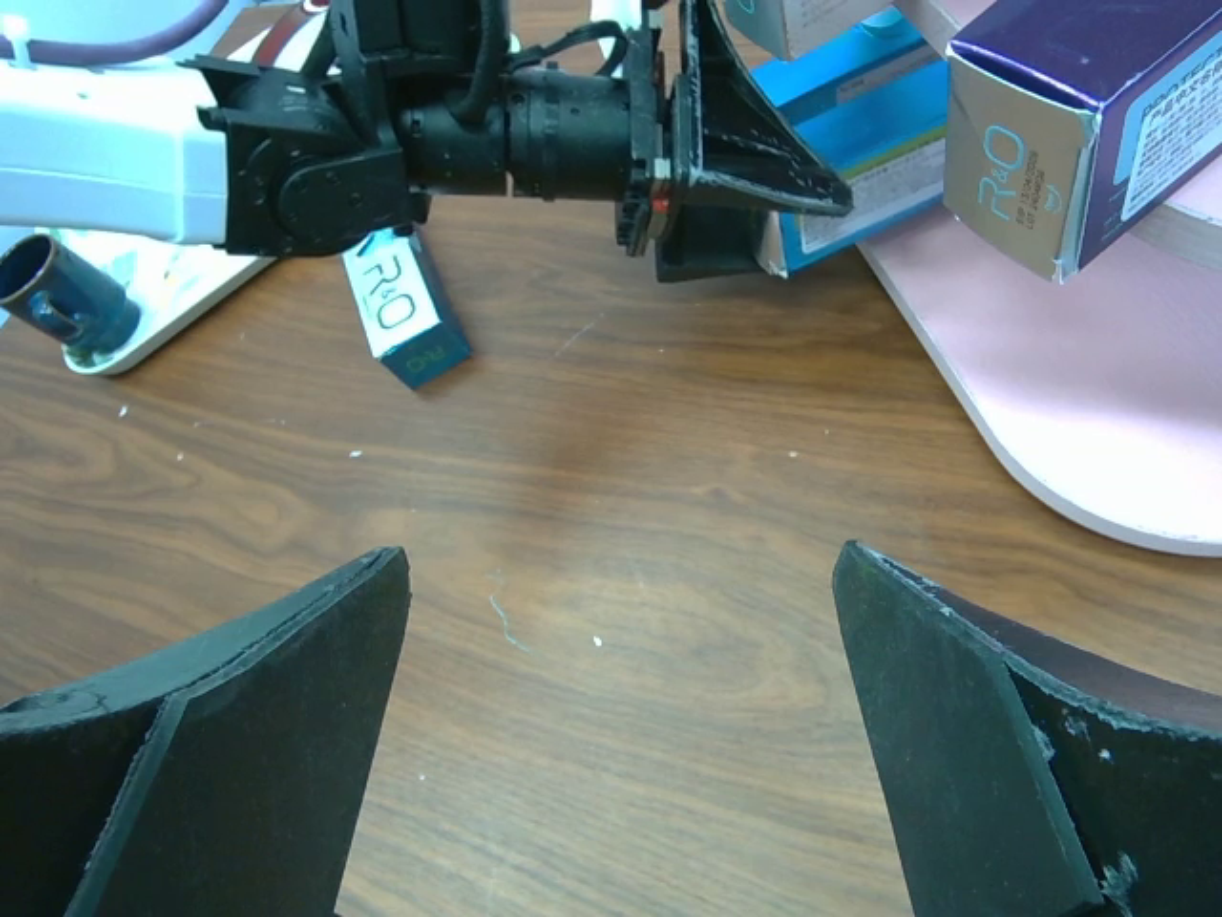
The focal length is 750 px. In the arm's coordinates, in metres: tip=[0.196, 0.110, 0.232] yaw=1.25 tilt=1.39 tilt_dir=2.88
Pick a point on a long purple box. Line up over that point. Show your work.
Long purple box: at (1083, 100)
Going straight down, the gripper lands at: (769, 739)
Gap right in the picture ≈ 0.102 m
Gap up in the picture ≈ 0.080 m
Picture right, in the arm's axes = (cos(yaw), sin(yaw)) = (cos(1.25), sin(1.25)) = (0.315, 0.949)
Picture up, in the arm's axes = (-sin(yaw), cos(yaw)) = (-0.949, 0.315)
Move = gap right · picture right + gap up · picture up = 0.102 · (0.315, 0.949) + 0.080 · (-0.949, 0.315) = (-0.044, 0.122) m
Goal = tip + move = (0.196, 0.110) + (-0.044, 0.122) = (0.152, 0.232) m
Distance to move = √((-0.044)² + 0.122²) = 0.130 m
Lined up already (within 0.02 m)? 0.130 ≥ 0.02, so no
